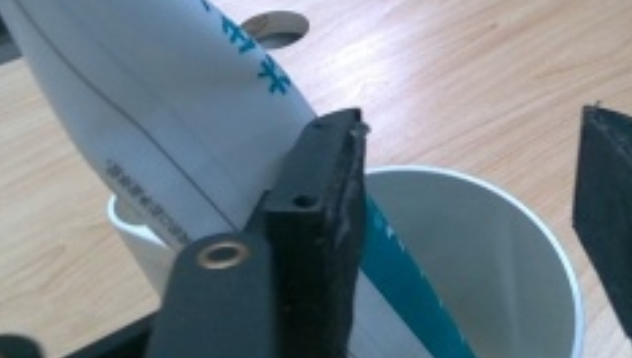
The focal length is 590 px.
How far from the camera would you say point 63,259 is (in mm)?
281

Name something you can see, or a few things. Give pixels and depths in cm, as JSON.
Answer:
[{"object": "long white packet", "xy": [107, 52], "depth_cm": 7.6}, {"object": "white paper cup", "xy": [522, 229], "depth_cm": 13.5}]

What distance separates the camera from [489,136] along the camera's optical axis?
0.291 metres

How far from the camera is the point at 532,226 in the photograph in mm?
131

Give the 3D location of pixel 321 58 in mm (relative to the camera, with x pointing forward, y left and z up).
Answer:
(365, -4, 75)

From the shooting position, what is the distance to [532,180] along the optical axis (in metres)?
0.267

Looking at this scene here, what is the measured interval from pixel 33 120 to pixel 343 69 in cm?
17.8

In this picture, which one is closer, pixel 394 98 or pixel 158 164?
pixel 158 164

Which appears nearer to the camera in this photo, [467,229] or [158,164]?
[158,164]

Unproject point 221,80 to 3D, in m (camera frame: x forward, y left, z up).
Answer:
(0.083, 0.013, 0.014)

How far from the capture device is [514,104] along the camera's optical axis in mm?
306

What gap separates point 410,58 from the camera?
35.0 cm

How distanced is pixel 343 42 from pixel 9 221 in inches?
8.04

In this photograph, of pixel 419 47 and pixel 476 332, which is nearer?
pixel 476 332

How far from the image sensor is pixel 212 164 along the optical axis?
87 millimetres

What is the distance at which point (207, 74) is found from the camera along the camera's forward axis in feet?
0.270

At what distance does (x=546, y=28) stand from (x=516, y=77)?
5.8 centimetres

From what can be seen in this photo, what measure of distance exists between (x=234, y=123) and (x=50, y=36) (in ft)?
0.083
